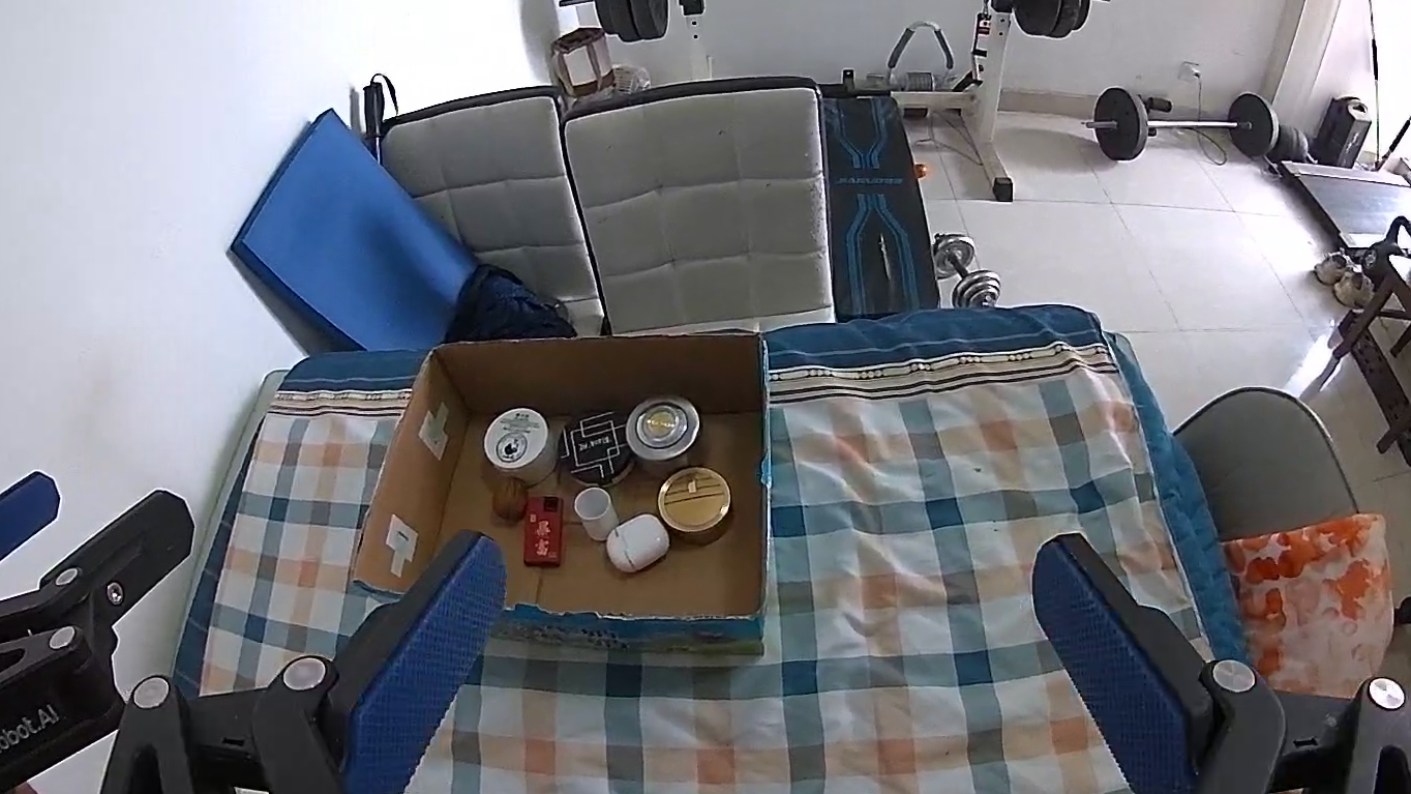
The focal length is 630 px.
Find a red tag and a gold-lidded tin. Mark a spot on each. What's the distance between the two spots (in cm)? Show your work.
Red tag: at (544, 521), depth ≈ 58.3 cm
Gold-lidded tin: at (694, 502), depth ≈ 57.3 cm
Offset in the image plane ≈ 15.6 cm
Depth offset = 58.3 − 57.3 = 1.0 cm
Straight-line distance = √(offset in the image plane² + depth offset²) = √(15.6² + 1.0²) = 15.6 cm
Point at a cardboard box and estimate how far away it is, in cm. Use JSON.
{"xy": [699, 596], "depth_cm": 53.7}
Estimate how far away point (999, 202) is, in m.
2.03
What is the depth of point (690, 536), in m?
0.56
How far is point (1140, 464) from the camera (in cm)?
56.3
